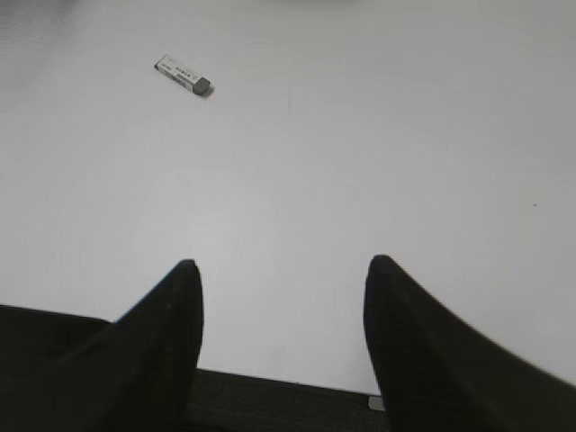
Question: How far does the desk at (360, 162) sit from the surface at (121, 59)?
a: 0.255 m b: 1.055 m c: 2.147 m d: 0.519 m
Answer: a: 0.255 m

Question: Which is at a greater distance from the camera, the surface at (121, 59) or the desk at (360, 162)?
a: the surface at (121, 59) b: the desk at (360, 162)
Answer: a: the surface at (121, 59)

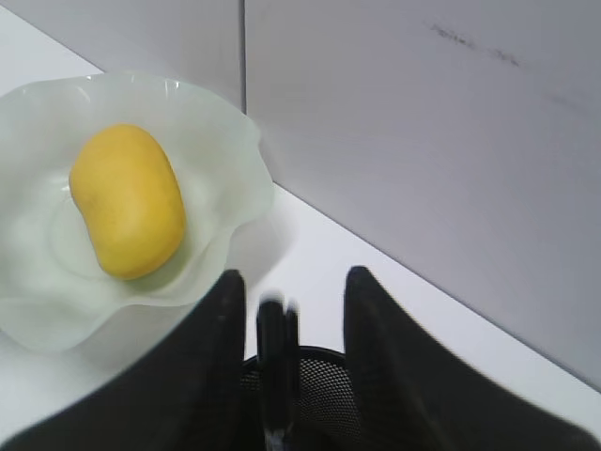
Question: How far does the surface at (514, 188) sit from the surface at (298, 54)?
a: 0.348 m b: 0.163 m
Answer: b: 0.163 m

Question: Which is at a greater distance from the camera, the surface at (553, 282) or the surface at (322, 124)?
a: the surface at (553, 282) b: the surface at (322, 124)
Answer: b: the surface at (322, 124)

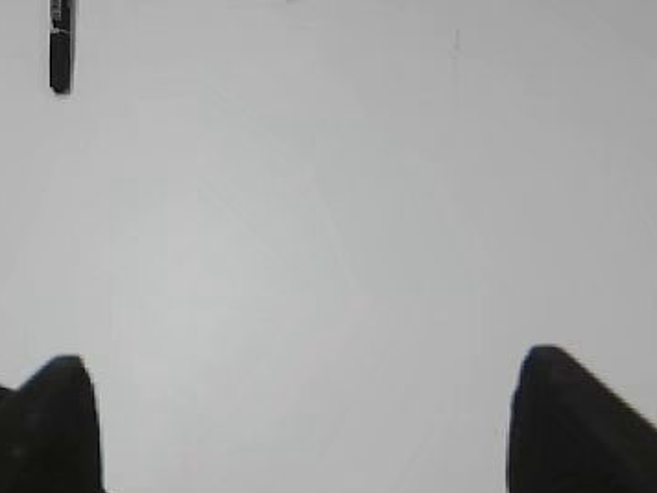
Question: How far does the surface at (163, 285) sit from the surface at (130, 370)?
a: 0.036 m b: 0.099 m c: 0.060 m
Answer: a: 0.036 m

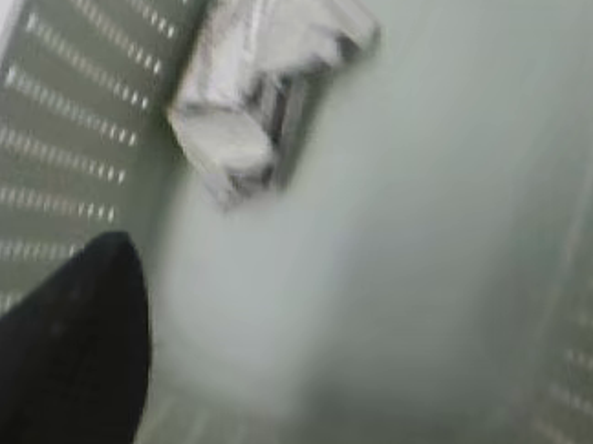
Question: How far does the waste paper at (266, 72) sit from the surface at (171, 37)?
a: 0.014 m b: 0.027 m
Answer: b: 0.027 m

